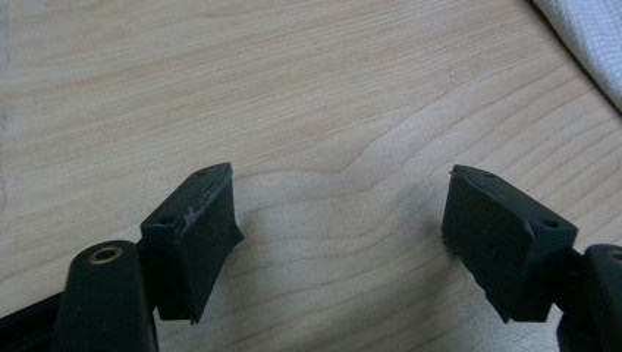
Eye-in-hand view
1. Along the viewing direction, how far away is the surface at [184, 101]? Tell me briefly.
Roughly 13.4 cm from the viewpoint.
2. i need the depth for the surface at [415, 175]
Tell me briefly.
Somewhere near 11.4 cm.
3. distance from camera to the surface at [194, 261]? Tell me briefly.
The camera is 6.8 cm from the surface at [194, 261].
